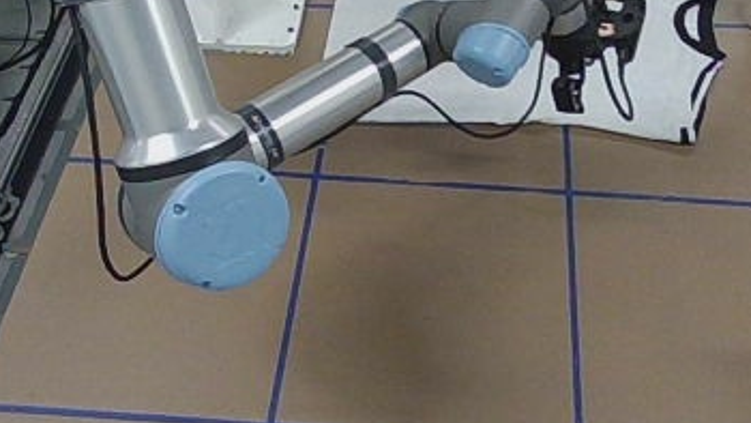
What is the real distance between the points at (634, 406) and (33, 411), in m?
0.785
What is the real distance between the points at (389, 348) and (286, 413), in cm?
16.1
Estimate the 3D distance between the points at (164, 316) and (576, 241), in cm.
60.7
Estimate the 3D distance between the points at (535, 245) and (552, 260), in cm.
3.5
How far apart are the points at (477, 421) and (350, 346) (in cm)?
20.0
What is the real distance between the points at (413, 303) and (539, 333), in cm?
18.2
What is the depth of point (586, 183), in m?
1.252
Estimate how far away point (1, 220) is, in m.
2.141
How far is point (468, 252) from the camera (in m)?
1.176
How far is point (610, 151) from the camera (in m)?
1.290
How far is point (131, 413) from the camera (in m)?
1.034
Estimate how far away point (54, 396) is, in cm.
105.0
